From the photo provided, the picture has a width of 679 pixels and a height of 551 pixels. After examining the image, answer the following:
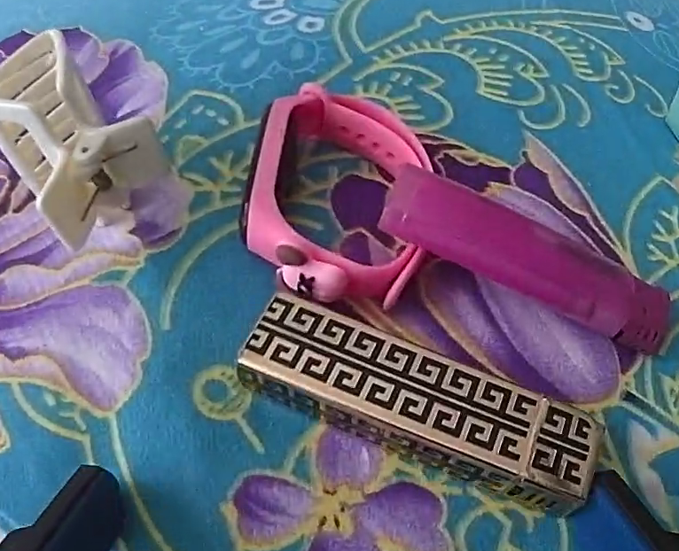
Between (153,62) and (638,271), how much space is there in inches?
7.00

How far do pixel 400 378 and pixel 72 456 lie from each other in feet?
0.25

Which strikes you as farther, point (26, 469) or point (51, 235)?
point (51, 235)

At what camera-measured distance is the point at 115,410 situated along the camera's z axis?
115 mm

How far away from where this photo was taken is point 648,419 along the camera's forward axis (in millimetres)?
114

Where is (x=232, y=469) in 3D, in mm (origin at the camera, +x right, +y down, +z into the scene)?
(-23, 41, 107)

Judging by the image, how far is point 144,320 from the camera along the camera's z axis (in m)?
0.13

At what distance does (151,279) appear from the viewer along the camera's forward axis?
133 mm

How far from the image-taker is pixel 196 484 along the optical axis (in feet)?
0.35

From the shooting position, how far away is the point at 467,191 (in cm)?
12.5

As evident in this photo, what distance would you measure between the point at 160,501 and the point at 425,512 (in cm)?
5.5

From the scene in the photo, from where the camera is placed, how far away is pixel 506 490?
10.2 centimetres

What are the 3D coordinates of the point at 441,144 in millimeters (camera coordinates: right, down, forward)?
(31, -40, 163)

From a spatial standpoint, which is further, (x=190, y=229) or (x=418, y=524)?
(x=190, y=229)

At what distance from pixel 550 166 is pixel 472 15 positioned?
0.268 feet

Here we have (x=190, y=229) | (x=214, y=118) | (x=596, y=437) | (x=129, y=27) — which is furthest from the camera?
(x=129, y=27)

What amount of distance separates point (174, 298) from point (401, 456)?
0.217 feet

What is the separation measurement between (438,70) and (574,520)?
0.487ft

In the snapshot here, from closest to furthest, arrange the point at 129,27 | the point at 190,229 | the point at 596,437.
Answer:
the point at 596,437 → the point at 190,229 → the point at 129,27

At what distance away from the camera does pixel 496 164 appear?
0.16 m

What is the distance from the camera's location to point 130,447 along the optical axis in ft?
0.36

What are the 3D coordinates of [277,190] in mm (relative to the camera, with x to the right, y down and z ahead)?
(-15, -21, 133)

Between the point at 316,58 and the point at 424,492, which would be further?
the point at 316,58
